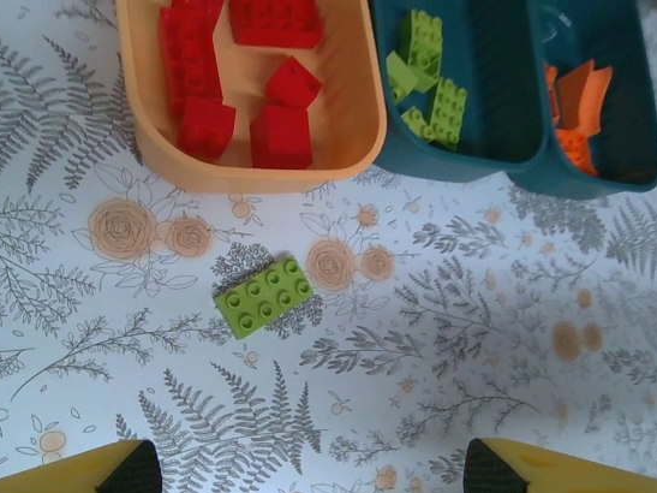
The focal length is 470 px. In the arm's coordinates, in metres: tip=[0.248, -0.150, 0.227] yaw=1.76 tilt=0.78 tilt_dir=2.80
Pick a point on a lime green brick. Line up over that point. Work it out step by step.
Lime green brick: at (264, 293)
Where the gripper would land: (153, 411)
Gap right in the image ≈ 0.067 m
Gap up in the image ≈ 0.075 m
Image right, in the arm's axes = (cos(yaw), sin(yaw)) = (cos(1.76), sin(1.76)) = (-0.188, 0.982)
Image up, in the arm's axes = (-sin(yaw), cos(yaw)) = (-0.982, -0.188)
Move = gap right · image right + gap up · image up = 0.067 · (-0.188, 0.982) + 0.075 · (-0.982, -0.188) = (-0.086, 0.052) m
New position = tip + move = (0.248, -0.150) + (-0.086, 0.052) = (0.162, -0.098) m
Length of the move = √((-0.086)² + 0.052²) = 0.100 m
Lined up before the move (within 0.02 m)? 0.100 ≥ 0.02, so no
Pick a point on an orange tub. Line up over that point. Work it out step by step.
Orange tub: at (262, 174)
Where the gripper would land: (153, 411)
Gap right in the image ≈ 0.043 m
Gap up in the image ≈ 0.131 m
Image right, in the arm's axes = (cos(yaw), sin(yaw)) = (cos(1.76), sin(1.76)) = (-0.188, 0.982)
Image up, in the arm's axes = (-sin(yaw), cos(yaw)) = (-0.982, -0.188)
Move = gap right · image right + gap up · image up = 0.043 · (-0.188, 0.982) + 0.131 · (-0.982, -0.188) = (-0.137, 0.018) m
New position = tip + move = (0.248, -0.150) + (-0.137, 0.018) = (0.111, -0.132) m
Length of the move = √((-0.137)² + 0.018²) = 0.138 m
Lined up before the move (within 0.02 m)? 0.138 ≥ 0.02, so no
